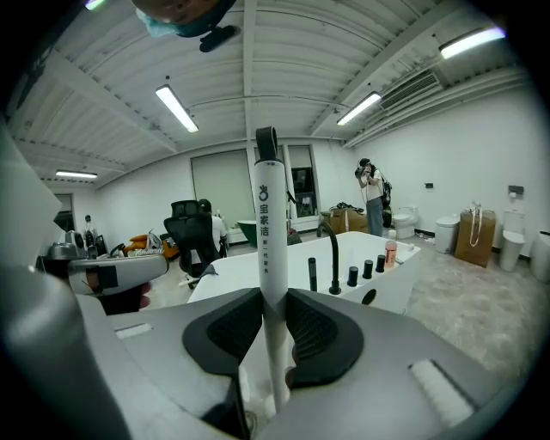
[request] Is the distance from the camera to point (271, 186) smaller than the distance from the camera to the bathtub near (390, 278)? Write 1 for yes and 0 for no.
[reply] 1
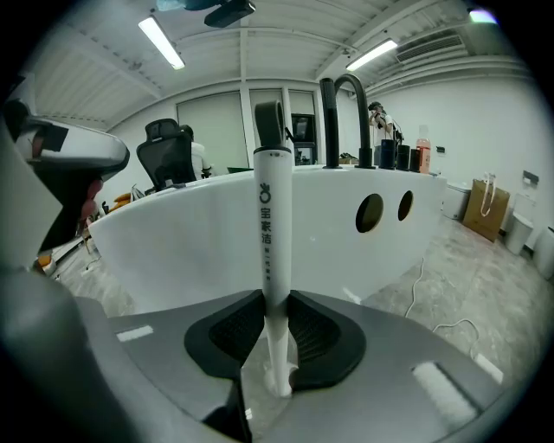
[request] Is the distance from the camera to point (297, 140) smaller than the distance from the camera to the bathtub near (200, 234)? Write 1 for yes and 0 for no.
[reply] 0
